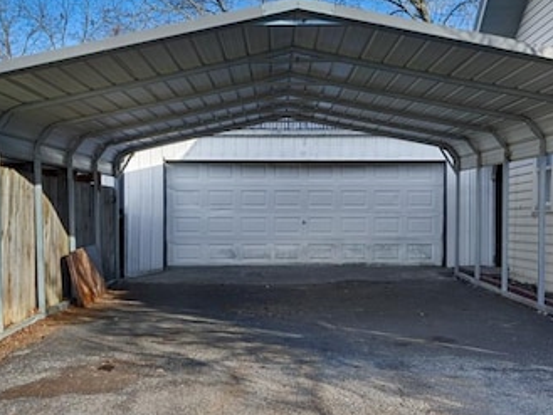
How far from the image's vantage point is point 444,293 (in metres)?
10.4

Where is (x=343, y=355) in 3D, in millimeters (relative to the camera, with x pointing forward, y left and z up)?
(6153, -626, -1372)

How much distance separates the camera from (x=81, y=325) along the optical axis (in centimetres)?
779

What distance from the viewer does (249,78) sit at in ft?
26.2

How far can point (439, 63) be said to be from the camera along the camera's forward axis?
651 centimetres

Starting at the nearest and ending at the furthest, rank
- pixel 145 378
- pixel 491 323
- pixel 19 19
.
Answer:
pixel 145 378, pixel 491 323, pixel 19 19

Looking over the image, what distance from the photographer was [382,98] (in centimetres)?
893

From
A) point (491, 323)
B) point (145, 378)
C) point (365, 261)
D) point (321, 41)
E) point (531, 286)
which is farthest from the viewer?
point (365, 261)

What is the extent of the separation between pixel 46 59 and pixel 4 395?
2678 millimetres

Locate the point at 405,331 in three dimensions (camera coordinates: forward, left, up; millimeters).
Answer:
(7335, -1434, -1378)

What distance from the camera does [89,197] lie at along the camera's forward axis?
418 inches

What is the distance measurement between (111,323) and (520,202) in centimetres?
677

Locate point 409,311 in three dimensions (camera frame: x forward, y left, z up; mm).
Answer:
(8681, -1741, -1365)

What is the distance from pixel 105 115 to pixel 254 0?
1218 centimetres

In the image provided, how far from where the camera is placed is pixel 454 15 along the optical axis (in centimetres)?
1911

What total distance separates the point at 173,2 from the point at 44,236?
12923mm

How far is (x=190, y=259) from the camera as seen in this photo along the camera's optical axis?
14761mm

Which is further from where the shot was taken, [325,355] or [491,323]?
[491,323]

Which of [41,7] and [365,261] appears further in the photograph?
[41,7]

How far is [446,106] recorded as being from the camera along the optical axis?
8570 mm

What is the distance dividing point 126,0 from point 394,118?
13.0 meters

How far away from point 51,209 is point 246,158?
638 centimetres

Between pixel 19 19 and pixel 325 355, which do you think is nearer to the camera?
pixel 325 355
